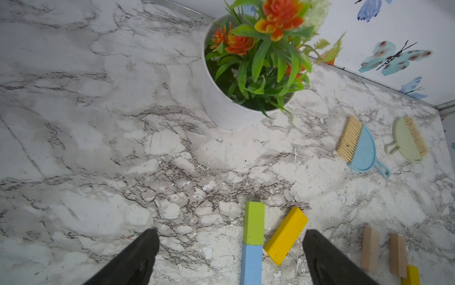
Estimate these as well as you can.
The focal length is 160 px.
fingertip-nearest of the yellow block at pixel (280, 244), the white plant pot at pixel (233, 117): the white plant pot
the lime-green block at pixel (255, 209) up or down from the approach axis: down
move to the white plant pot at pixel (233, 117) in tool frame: 0.4 cm right / 2.4 cm up / 13.9 cm forward
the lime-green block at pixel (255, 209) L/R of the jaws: right
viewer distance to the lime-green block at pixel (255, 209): 26.3 cm
